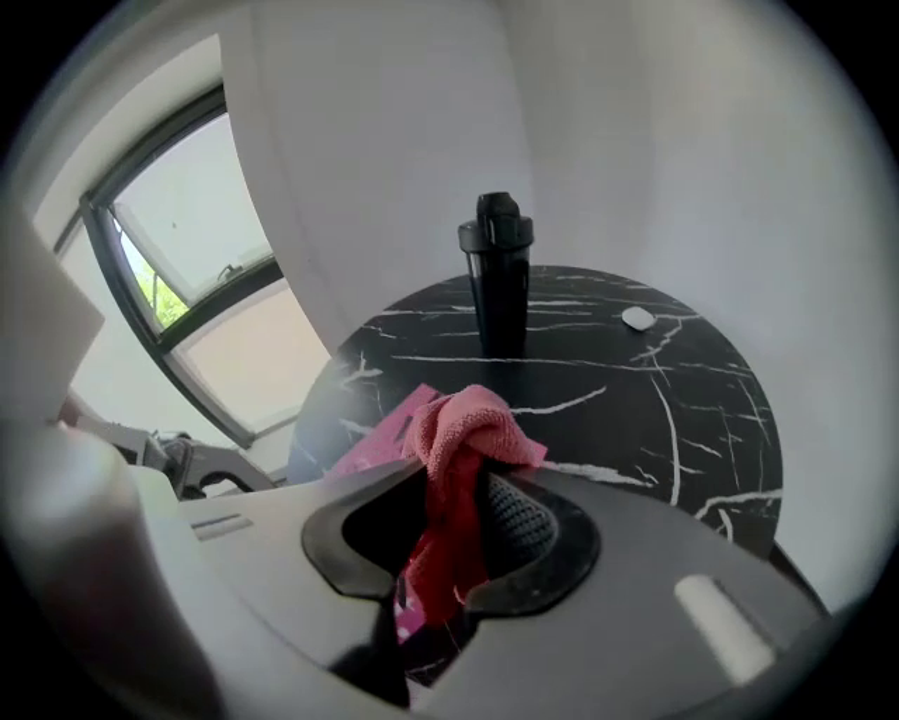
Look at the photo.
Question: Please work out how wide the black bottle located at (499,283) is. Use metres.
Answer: 0.072 metres

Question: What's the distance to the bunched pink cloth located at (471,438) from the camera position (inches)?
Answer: 3.5 inches

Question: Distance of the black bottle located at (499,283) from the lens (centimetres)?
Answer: 24.3 centimetres

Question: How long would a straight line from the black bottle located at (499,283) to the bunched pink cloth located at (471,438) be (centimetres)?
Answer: 20.2 centimetres

